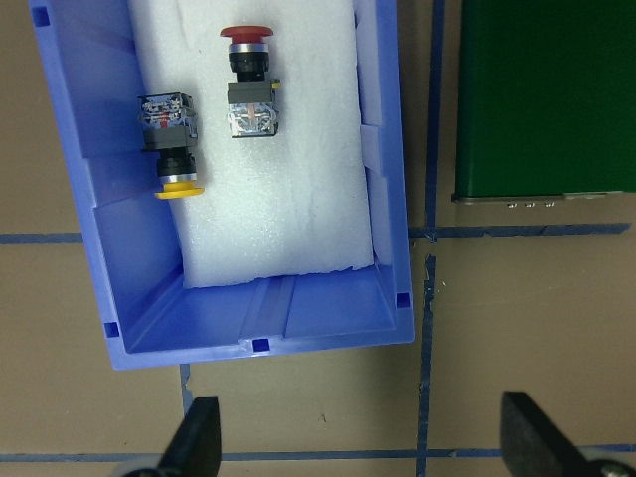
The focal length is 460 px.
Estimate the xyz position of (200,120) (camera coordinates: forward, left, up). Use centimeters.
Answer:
(37.4, 9.9, 9.5)

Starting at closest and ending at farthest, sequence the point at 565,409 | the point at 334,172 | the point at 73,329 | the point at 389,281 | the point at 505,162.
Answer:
the point at 389,281 → the point at 505,162 → the point at 334,172 → the point at 73,329 → the point at 565,409

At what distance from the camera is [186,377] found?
1.509 ft

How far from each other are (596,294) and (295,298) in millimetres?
300

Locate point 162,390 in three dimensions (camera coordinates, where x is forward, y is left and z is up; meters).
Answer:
(0.463, 0.161, -0.154)

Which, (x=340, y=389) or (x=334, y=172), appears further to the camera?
(x=340, y=389)

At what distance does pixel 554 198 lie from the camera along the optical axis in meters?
0.357

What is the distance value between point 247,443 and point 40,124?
364mm

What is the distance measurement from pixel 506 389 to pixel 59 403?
0.455m

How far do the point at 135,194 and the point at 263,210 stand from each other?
0.336ft

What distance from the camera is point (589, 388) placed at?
0.472 meters

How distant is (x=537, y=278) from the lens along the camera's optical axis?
44.0 cm

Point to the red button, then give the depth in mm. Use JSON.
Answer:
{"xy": [249, 83], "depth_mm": 340}

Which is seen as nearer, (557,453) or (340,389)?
(557,453)

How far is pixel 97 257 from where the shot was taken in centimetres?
29.2

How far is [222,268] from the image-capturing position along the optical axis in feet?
1.318

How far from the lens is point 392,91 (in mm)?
270

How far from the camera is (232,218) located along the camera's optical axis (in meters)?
0.392
